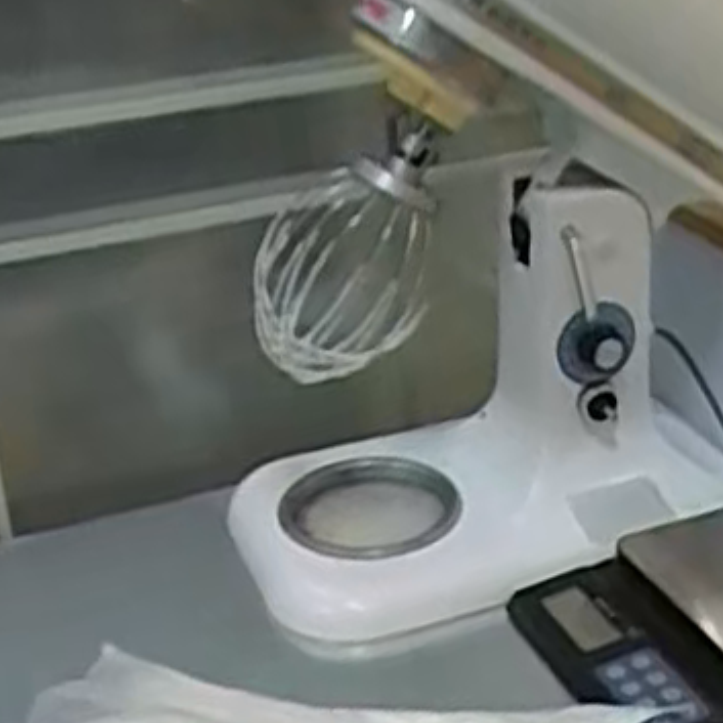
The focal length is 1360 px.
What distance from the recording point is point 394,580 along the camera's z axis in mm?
938

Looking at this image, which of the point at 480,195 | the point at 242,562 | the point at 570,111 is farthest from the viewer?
the point at 480,195

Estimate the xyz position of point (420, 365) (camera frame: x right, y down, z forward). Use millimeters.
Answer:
(67, 5, 1527)

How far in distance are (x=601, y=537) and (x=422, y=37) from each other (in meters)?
0.37

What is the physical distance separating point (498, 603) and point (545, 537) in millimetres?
56

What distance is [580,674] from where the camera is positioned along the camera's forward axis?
2.810ft

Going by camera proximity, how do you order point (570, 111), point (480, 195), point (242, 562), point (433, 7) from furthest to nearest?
point (480, 195) → point (242, 562) → point (570, 111) → point (433, 7)

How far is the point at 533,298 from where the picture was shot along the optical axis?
0.99 meters

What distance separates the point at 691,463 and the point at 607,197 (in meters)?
0.23

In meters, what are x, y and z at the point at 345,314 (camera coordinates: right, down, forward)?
(-0.012, -0.034, 0.976)

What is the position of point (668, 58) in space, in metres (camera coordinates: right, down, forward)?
(0.198, -0.195, 0.870)

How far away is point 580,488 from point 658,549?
7.7 centimetres

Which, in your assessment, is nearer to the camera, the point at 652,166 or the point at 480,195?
the point at 652,166

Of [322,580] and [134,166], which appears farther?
[134,166]

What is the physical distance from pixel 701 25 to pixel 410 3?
0.18 m

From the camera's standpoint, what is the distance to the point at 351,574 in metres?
0.95

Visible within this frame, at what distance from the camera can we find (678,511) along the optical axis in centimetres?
98.7

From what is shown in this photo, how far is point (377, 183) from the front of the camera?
90.0 cm

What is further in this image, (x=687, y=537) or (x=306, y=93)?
(x=306, y=93)

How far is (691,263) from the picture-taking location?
103.9cm

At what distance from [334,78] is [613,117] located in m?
0.26

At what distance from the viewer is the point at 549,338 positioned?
99.1 centimetres

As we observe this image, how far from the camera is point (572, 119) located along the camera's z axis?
913 millimetres
